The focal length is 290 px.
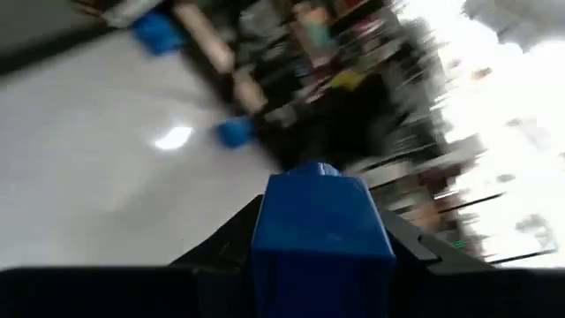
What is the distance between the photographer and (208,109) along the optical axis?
583 millimetres

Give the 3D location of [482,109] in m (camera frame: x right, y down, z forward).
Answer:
(2.405, -0.581, 3.381)

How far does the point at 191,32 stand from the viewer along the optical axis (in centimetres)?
60.9

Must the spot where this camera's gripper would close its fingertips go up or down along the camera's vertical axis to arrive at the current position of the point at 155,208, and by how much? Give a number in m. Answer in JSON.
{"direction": "down", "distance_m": 0.049}

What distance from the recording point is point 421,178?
3525mm

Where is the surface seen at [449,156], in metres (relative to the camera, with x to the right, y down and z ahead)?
(2.056, -0.013, 3.460)

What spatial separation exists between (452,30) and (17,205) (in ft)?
13.589

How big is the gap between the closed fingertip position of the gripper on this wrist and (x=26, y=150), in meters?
0.316

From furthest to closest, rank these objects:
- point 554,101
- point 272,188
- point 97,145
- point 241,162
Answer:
1. point 554,101
2. point 241,162
3. point 97,145
4. point 272,188

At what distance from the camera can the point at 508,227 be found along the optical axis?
10.666 ft

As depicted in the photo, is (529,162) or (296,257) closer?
(296,257)

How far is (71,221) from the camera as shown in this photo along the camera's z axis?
0.293m

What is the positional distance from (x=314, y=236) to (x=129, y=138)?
15.45 inches

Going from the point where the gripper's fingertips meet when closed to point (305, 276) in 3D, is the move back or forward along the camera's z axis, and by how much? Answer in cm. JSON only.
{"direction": "back", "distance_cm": 4.5}

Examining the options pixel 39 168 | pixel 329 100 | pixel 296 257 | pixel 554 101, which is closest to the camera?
pixel 296 257

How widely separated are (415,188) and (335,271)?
12.687ft

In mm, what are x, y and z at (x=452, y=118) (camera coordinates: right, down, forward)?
(2115, -480, 3501)

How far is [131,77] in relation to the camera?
44.0 cm

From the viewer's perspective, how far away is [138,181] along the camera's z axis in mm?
378

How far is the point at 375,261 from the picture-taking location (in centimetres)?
6.2

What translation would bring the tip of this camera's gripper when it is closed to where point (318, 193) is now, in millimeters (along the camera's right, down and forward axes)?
(1, -8, -24)

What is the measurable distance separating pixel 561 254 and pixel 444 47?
259.6 cm

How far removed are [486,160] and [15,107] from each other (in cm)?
411.6

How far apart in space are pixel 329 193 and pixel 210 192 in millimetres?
433

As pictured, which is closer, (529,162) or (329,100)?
(329,100)

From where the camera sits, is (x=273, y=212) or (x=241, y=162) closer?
(x=273, y=212)

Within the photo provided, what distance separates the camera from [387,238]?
66 mm
